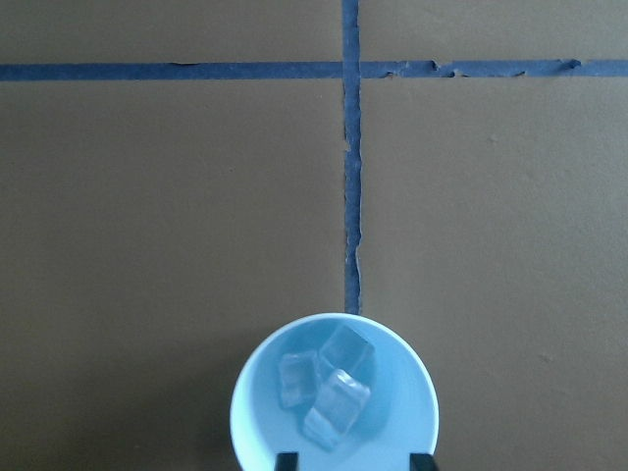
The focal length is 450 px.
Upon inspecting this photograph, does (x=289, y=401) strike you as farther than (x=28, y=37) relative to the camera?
No

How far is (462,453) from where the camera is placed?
24.9 centimetres

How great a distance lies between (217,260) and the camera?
0.255 metres

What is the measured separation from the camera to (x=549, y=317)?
0.830ft

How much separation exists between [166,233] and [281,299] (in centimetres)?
7.5

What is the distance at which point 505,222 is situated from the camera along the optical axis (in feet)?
0.839

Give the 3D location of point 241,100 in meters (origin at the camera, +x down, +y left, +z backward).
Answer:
(-0.076, 0.042, -0.259)

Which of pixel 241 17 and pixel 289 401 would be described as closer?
pixel 289 401

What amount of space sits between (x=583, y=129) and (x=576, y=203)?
4.3 centimetres

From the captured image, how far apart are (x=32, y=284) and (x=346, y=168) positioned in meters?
0.188

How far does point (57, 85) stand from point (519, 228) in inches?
10.85

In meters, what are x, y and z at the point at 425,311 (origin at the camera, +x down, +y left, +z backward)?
(0.043, -0.061, -0.253)

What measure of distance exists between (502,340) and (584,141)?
12.2cm

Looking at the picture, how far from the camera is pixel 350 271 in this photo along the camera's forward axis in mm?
254

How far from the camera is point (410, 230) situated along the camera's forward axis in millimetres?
256

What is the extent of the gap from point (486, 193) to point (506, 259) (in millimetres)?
39

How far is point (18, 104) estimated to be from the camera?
0.850 ft

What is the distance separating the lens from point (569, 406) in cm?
25.0

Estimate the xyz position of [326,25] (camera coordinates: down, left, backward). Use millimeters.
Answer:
(-121, -6, -261)

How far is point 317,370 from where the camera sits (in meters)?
0.246
